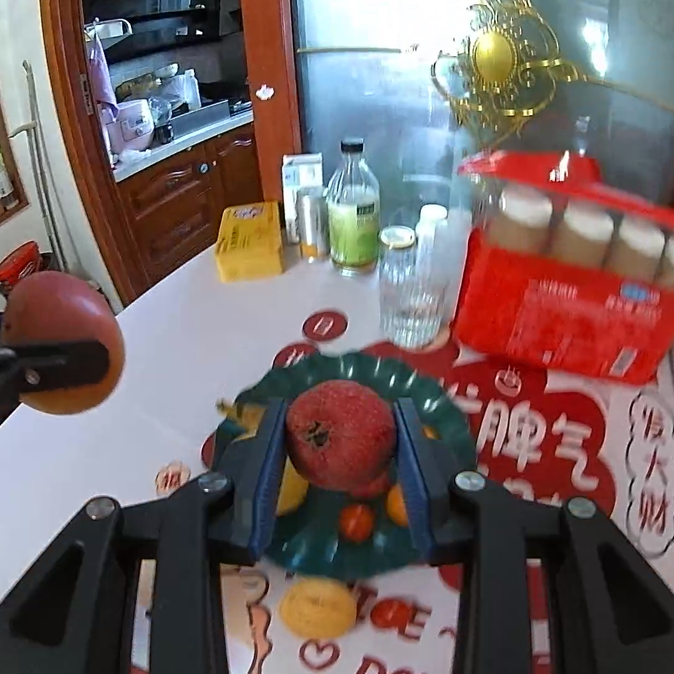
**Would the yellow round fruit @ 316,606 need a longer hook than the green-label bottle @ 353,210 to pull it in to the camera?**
No

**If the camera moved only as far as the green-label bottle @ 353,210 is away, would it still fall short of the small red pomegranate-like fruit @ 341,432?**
No

